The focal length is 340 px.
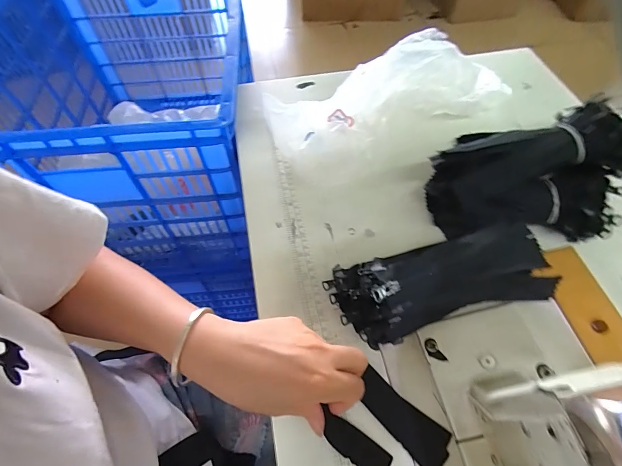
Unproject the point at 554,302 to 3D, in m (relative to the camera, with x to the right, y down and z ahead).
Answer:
(0.237, 0.068, 0.323)

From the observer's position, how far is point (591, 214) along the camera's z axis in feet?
1.179

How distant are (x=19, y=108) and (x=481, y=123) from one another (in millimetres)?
869

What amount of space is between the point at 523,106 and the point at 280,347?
0.548 meters

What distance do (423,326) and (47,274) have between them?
32.9 centimetres

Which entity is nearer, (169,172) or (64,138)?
(64,138)

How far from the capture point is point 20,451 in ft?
0.581

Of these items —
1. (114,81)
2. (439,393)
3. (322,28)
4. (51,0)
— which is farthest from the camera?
(322,28)

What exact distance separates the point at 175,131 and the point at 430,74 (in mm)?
392

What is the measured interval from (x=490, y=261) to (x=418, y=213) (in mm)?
130

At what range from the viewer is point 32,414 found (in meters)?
0.184

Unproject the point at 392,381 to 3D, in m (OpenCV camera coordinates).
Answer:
(0.079, 0.144, 0.319)

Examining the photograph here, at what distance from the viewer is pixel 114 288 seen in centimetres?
29.7

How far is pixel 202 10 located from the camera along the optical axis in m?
0.904

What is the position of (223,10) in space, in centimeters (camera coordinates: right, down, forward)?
(-23.0, -58.6, 91.0)

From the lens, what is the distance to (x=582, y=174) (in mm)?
365

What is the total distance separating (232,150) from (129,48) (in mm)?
724

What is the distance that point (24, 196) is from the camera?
22.5cm

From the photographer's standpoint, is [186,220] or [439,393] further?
[186,220]

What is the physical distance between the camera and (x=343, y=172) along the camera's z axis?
0.445m

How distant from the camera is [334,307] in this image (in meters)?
0.357

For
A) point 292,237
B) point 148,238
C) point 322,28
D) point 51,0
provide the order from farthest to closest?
point 322,28 → point 51,0 → point 148,238 → point 292,237
